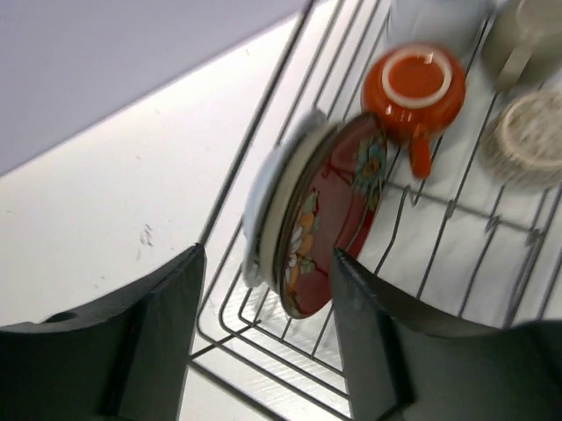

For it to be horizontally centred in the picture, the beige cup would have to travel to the left.
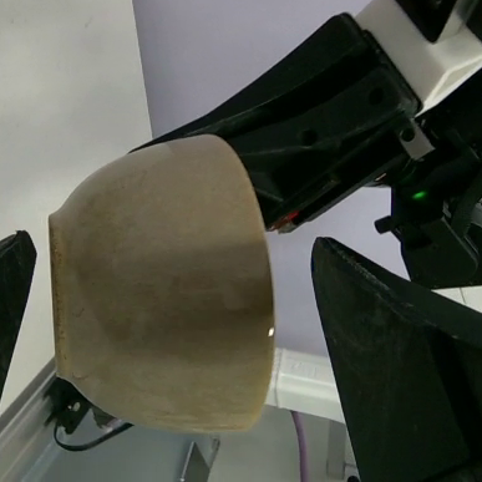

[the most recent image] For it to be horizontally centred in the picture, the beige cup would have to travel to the right.
